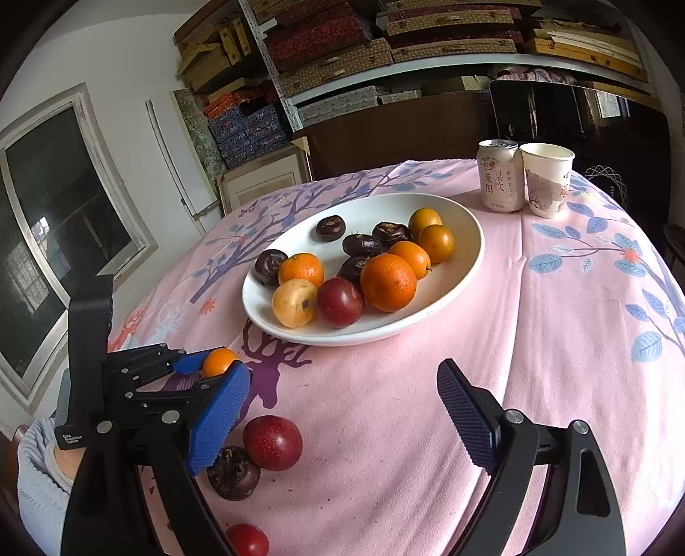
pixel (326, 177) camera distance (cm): 120.8
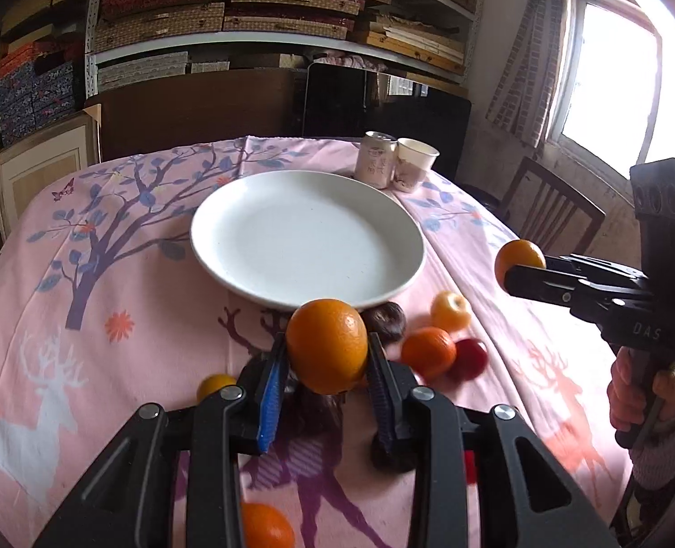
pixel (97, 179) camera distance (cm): 34.2
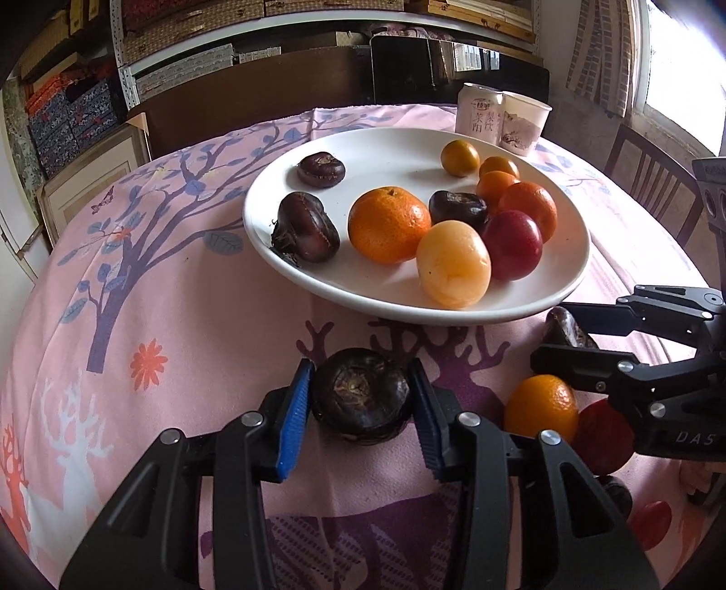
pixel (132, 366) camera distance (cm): 12.8
